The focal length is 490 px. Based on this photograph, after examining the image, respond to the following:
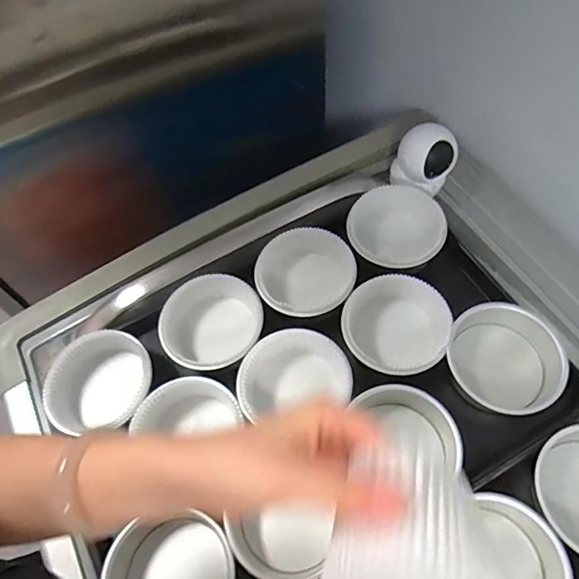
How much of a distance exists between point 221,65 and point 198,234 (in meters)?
0.452

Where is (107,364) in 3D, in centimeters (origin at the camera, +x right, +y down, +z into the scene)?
(-25.3, 10.3, 67.5)

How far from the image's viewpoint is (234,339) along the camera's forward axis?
683 mm

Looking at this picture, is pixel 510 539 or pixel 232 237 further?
pixel 232 237

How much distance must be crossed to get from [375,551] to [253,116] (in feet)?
3.393

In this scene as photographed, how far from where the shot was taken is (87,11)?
1102 millimetres

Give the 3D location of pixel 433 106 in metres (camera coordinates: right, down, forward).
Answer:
(0.345, -0.438, 1.167)

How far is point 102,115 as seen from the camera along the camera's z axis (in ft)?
3.231

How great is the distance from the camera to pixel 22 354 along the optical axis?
27.42 inches

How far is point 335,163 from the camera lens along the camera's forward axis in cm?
81.2

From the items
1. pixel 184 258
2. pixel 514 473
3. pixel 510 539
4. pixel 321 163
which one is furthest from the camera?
pixel 321 163

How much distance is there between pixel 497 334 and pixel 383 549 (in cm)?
48.7

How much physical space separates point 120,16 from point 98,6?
0.060 meters

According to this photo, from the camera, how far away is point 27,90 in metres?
0.914

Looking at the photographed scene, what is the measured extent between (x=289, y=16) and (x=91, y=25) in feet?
1.619

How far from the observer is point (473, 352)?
24.90 inches

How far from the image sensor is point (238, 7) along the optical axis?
3.042 feet

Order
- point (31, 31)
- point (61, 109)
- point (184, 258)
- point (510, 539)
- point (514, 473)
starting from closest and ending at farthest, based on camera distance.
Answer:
point (510, 539) < point (514, 473) < point (184, 258) < point (61, 109) < point (31, 31)

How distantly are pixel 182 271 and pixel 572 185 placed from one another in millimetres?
980

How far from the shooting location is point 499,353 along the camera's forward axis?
632mm

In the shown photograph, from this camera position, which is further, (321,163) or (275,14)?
(275,14)

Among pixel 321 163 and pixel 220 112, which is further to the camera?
pixel 220 112

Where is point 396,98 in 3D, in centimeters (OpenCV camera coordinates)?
(25.1, -44.9, 114.7)
